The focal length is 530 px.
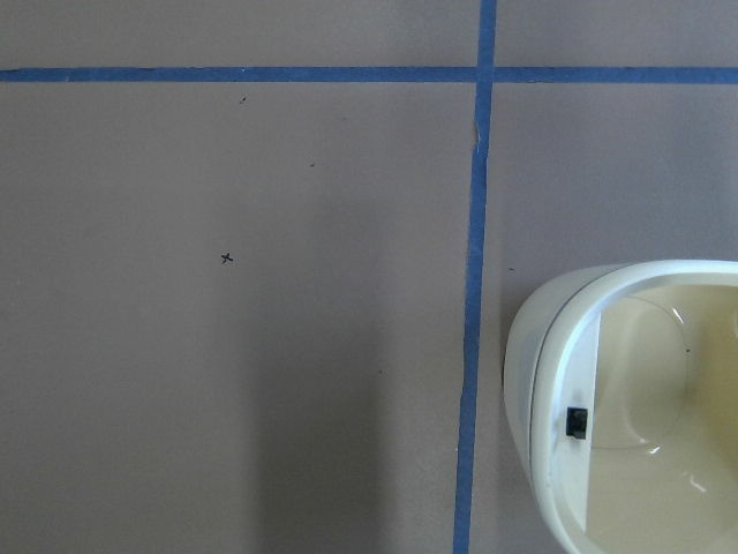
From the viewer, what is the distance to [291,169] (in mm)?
359

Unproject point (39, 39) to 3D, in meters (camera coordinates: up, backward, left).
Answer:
(0.168, -0.378, 0.236)

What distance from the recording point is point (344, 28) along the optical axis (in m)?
0.354

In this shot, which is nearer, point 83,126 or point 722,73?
point 722,73

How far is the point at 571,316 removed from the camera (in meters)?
0.208

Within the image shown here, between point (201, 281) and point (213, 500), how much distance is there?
0.152 m

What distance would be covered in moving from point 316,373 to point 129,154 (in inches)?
7.88

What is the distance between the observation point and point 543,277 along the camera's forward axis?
342mm

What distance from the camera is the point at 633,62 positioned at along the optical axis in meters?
0.334

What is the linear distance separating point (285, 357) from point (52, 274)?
179 millimetres

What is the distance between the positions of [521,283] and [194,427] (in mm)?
243

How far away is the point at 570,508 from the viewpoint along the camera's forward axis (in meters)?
0.213

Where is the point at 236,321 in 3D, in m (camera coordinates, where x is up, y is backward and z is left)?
(-0.032, -0.365, 0.091)

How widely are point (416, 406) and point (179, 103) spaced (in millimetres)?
262

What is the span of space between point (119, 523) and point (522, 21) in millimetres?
438

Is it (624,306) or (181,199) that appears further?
(181,199)

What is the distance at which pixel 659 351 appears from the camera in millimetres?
332

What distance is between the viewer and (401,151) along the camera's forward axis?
0.351 metres

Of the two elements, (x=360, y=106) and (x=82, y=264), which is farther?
(x=82, y=264)

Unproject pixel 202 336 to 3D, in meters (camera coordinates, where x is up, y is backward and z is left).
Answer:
(-0.042, -0.368, 0.116)

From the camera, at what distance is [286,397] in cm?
36.2
